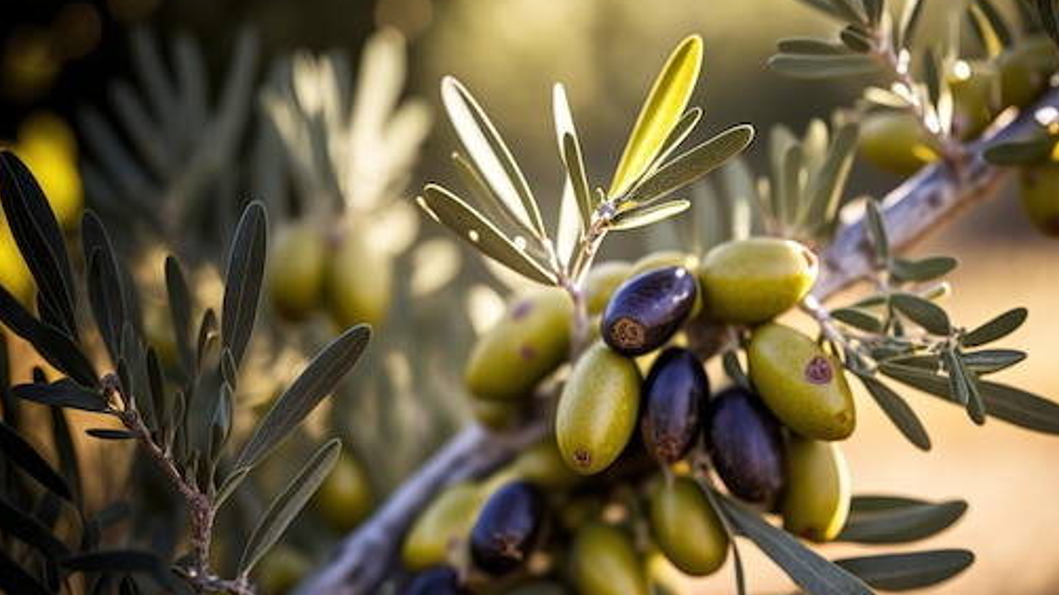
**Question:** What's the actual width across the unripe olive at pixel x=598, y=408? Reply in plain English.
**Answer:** I'd put it at 15 mm.

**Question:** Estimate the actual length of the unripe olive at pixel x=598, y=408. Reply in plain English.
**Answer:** About 22 mm, I think.

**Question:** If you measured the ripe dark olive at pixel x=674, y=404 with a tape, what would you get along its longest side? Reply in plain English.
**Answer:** Around 21 mm long.

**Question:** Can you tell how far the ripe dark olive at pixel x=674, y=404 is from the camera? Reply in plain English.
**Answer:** Somewhere near 228 mm.

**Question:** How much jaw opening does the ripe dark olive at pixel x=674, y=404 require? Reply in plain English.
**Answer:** It's about 11 mm across.

